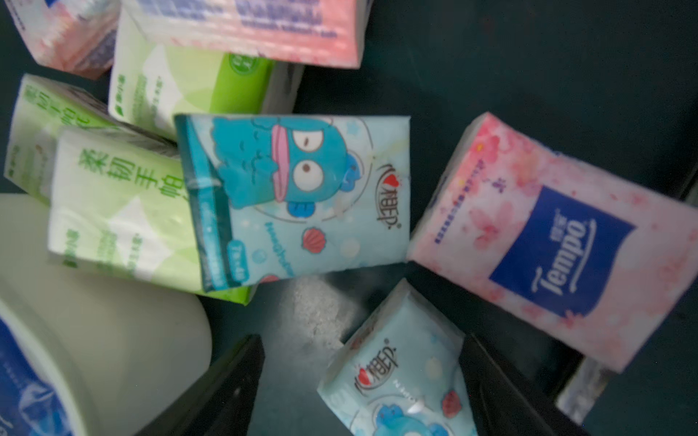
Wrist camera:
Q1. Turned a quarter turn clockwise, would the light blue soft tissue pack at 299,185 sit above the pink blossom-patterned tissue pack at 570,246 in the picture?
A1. yes

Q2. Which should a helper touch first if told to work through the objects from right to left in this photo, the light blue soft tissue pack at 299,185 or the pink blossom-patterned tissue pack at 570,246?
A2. the pink blossom-patterned tissue pack

